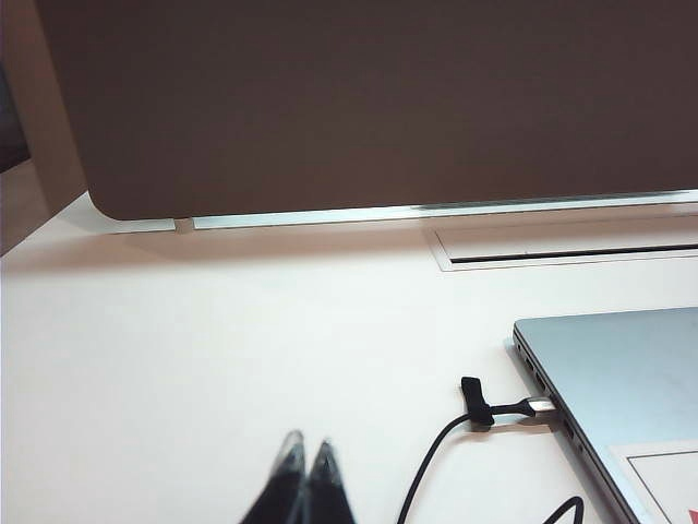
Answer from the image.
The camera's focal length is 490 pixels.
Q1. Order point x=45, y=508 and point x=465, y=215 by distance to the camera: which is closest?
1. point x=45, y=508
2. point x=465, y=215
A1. 1

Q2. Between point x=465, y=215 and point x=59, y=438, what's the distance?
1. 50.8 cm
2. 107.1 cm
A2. 1

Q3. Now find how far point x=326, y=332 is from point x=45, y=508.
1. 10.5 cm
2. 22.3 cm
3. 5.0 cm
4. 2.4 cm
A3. 2

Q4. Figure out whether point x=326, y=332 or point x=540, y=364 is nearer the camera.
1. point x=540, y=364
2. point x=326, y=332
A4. 1

